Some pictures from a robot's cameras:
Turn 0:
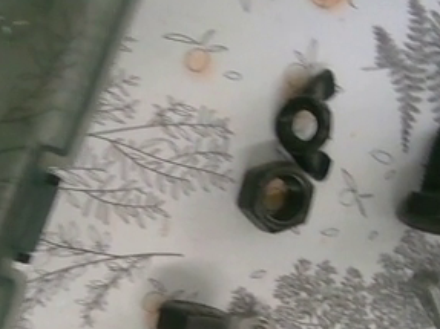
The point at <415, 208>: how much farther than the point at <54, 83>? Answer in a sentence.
Subtracting the depth of the point at <54, 83> from that of the point at <415, 208> gives 39 mm.

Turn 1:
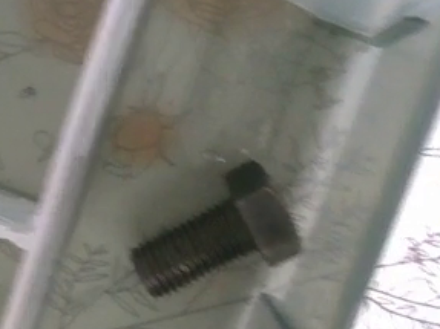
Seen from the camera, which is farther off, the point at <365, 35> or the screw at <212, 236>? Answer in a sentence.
When the point at <365, 35> and the screw at <212, 236> are compared by camera distance, the farther is the point at <365, 35>.

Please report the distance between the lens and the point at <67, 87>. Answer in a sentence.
Judging by eye, the point at <67, 87> is 163 mm from the camera.

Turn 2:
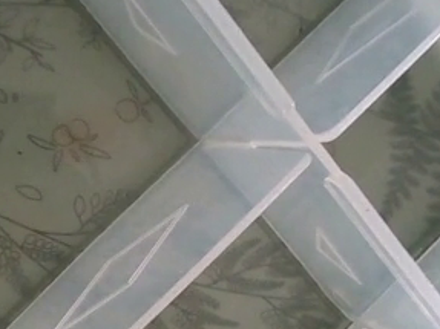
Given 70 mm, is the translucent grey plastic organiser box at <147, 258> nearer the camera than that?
no

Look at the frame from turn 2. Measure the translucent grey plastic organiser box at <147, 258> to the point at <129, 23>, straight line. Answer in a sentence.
The real-world distance between the translucent grey plastic organiser box at <147, 258> and the point at <129, 23> is approximately 49 mm.

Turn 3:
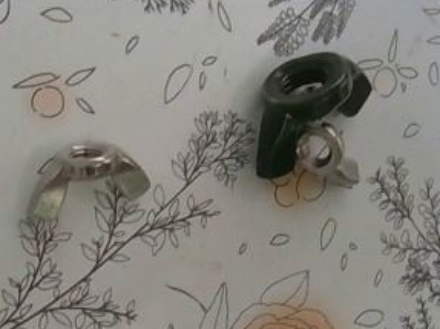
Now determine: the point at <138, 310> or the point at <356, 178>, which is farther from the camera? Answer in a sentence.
As for the point at <138, 310> and the point at <356, 178>, the farther away is the point at <356, 178>.

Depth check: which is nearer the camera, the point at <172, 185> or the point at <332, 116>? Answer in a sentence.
Measured from the camera, the closer of the point at <172, 185> and the point at <332, 116> is the point at <172, 185>.

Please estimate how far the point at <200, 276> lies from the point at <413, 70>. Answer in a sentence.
The point at <200, 276> and the point at <413, 70> are 86 mm apart.

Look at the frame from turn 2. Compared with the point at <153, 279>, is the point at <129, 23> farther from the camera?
yes

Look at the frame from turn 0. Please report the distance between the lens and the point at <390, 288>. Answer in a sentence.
From the lens, the point at <390, 288> is about 254 mm away.

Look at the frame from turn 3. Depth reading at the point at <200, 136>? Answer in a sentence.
The range from the camera to the point at <200, 136> is 151 mm.

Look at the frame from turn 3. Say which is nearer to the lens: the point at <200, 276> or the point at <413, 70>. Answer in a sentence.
Between the point at <200, 276> and the point at <413, 70>, the one more in the foreground is the point at <200, 276>.

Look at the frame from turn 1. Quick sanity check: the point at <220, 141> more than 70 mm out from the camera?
yes

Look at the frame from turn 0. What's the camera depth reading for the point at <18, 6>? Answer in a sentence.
Seen from the camera, the point at <18, 6> lies at a depth of 194 mm.

